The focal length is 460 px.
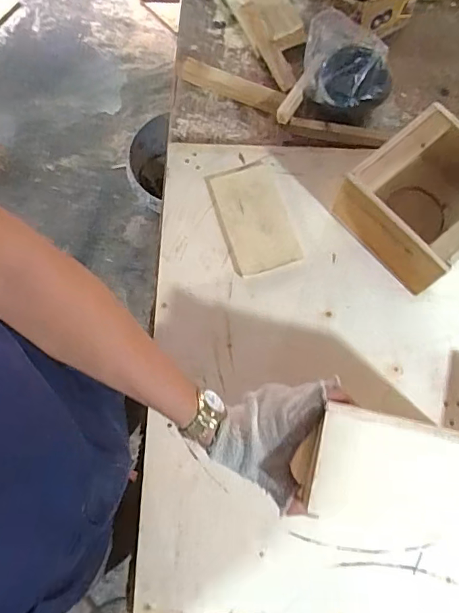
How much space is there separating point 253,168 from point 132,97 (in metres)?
1.129

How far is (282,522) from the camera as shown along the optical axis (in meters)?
0.554

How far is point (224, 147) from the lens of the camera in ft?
2.261

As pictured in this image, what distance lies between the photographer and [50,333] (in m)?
0.404

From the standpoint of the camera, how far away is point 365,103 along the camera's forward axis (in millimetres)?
664

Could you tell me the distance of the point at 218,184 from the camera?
66.1 centimetres

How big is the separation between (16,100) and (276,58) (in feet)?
4.035

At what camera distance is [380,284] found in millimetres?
623

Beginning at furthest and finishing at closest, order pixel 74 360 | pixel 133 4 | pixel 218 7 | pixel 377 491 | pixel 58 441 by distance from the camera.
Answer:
pixel 133 4, pixel 218 7, pixel 377 491, pixel 74 360, pixel 58 441

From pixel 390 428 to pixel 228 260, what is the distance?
12.59 inches

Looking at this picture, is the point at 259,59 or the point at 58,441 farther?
the point at 259,59

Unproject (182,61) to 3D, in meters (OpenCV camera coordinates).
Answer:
(-0.077, -0.409, 0.769)

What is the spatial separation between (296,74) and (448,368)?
0.516 m

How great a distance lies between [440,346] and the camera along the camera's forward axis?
602 millimetres

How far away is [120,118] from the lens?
1.585 meters

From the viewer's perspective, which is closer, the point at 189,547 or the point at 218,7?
the point at 189,547

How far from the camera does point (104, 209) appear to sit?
1529mm

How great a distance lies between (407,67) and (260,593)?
796 millimetres

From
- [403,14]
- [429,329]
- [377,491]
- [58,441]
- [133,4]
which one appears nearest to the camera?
[58,441]

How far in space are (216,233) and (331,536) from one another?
0.420 meters

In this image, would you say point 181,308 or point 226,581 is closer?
point 226,581

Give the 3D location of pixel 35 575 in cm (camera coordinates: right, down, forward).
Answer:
(-16.0, 22.2, 37.8)

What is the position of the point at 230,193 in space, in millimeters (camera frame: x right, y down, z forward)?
(3, -162, 656)
